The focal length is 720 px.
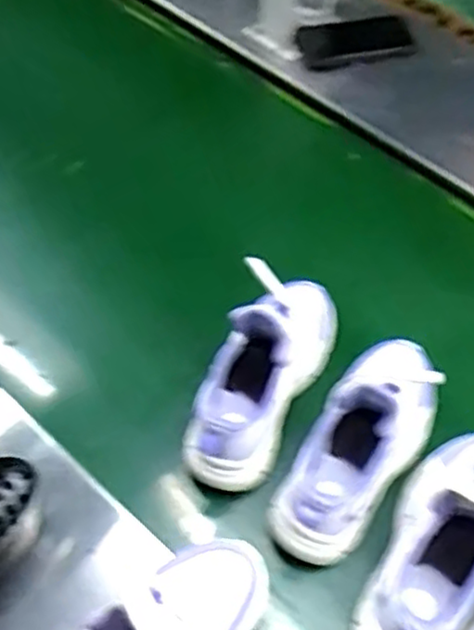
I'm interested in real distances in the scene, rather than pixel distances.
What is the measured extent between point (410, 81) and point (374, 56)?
0.203 ft

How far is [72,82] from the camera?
1.246 meters

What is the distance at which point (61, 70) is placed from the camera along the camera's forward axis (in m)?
1.211

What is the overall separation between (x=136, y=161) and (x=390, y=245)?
341 millimetres

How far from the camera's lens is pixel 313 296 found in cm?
77.8

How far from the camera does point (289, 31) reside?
41.17 inches

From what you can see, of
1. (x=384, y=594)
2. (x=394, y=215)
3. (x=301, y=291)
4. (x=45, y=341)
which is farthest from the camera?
(x=45, y=341)

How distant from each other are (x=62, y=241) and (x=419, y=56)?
0.564 m

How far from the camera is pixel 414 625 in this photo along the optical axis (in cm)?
53.8

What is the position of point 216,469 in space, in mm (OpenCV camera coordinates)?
(-19, 145, 665)

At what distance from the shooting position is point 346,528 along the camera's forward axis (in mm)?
646

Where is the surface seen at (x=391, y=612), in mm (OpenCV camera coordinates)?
(124, 239, 559)

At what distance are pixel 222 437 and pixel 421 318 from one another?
0.293 metres

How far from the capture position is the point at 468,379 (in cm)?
76.2

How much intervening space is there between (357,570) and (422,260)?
0.370 metres

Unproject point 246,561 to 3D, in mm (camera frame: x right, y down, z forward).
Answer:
(8, 206, 586)

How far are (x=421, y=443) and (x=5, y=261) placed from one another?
0.703 meters

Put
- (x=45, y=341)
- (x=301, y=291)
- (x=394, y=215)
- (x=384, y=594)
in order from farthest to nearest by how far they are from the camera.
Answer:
1. (x=45, y=341)
2. (x=394, y=215)
3. (x=301, y=291)
4. (x=384, y=594)

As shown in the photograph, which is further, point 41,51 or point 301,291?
point 41,51

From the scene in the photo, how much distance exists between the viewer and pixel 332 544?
2.099 feet

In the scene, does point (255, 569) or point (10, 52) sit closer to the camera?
point (255, 569)

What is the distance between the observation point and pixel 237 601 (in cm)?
56.7

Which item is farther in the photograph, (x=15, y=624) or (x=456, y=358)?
(x=456, y=358)
